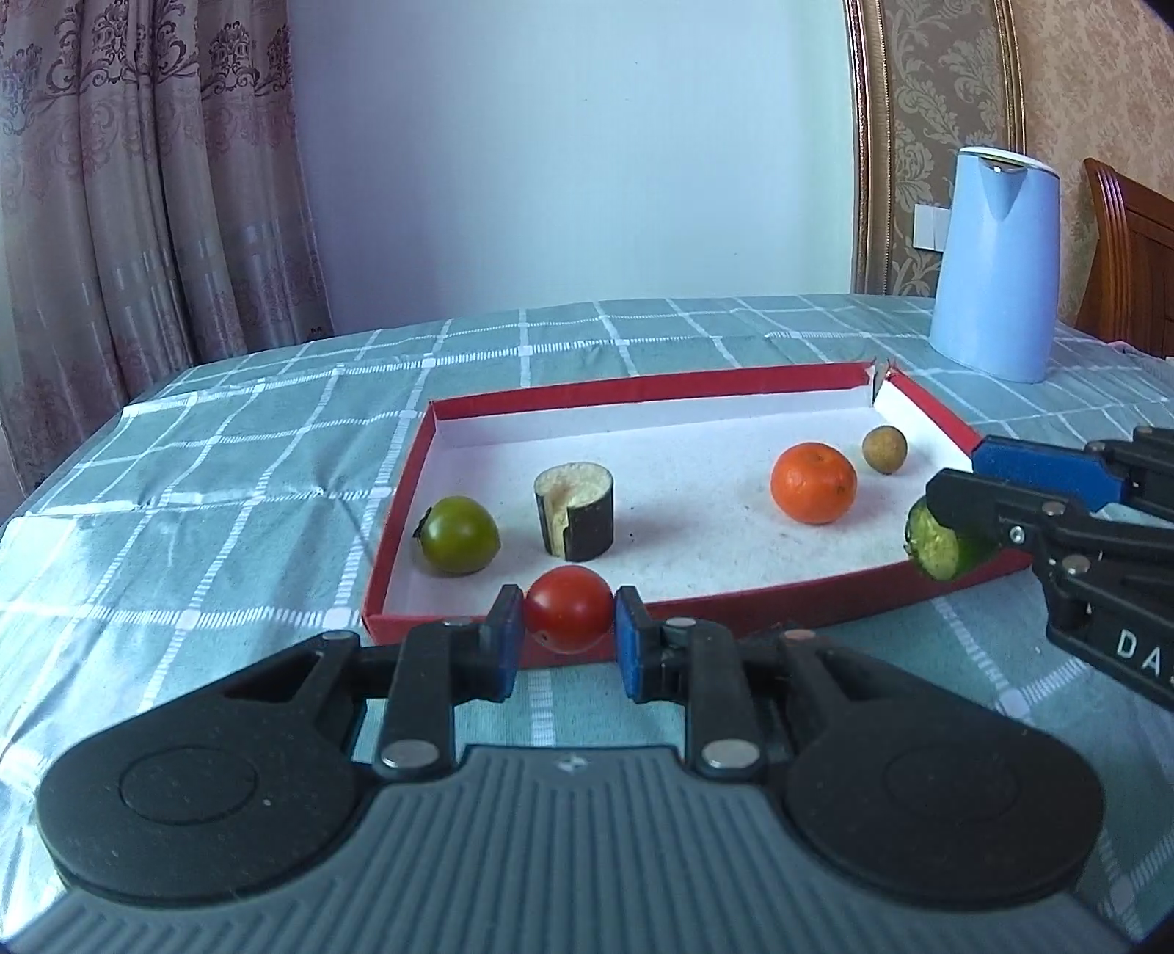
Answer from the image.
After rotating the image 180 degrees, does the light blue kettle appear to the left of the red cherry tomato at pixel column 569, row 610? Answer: Yes
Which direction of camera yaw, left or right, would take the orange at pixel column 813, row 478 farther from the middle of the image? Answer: Left
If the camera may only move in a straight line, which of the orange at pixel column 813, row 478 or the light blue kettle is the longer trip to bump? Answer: The light blue kettle
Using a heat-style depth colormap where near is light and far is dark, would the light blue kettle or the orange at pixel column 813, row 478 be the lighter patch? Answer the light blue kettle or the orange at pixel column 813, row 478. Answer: The orange
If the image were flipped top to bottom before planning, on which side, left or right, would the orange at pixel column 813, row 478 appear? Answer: Right
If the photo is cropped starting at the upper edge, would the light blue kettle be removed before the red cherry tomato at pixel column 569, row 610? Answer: Yes
